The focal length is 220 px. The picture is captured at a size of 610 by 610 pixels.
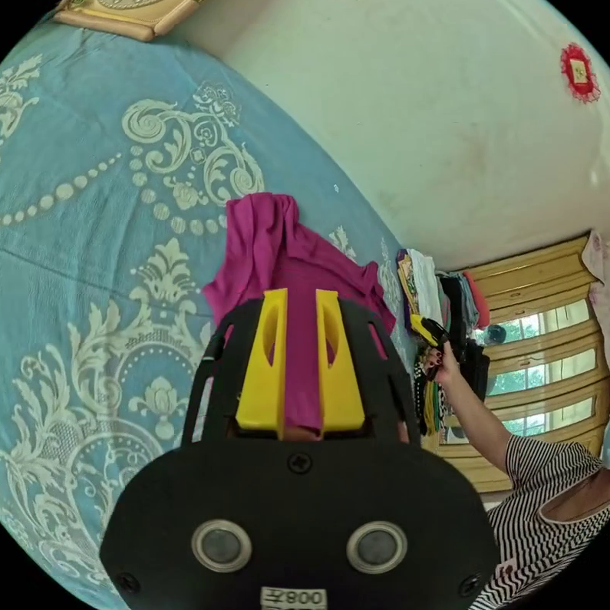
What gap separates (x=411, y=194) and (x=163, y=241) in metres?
1.375

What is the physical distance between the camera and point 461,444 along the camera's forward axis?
1.838 m

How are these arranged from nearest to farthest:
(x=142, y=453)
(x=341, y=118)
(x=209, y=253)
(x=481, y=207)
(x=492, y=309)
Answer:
1. (x=142, y=453)
2. (x=209, y=253)
3. (x=341, y=118)
4. (x=481, y=207)
5. (x=492, y=309)

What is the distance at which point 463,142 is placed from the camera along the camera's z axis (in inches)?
27.83

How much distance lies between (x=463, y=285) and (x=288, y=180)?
188.8 cm

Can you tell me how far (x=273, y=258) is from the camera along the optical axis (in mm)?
422

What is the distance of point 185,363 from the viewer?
0.953ft

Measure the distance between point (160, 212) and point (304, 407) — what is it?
478mm

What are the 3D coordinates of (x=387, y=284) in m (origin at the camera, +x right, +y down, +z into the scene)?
(0.448, -0.111, 1.120)

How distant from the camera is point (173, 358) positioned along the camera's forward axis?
0.277 meters

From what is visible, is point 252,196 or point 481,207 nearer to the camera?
point 252,196

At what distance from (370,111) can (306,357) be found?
975 mm

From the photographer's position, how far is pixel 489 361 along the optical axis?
1461 mm

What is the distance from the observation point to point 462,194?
1082mm

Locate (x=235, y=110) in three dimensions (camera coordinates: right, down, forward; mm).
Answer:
(-197, -556, 444)

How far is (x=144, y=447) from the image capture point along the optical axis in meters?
0.207

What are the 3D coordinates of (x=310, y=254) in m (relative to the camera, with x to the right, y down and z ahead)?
(0.014, -0.131, 0.549)

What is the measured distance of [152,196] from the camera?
276 millimetres

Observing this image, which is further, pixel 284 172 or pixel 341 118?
pixel 341 118

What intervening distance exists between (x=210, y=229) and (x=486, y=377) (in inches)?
87.41

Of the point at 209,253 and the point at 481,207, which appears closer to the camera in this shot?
the point at 209,253

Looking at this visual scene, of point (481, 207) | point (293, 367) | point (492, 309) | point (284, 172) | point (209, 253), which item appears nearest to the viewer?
point (209, 253)

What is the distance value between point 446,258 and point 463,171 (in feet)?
4.292
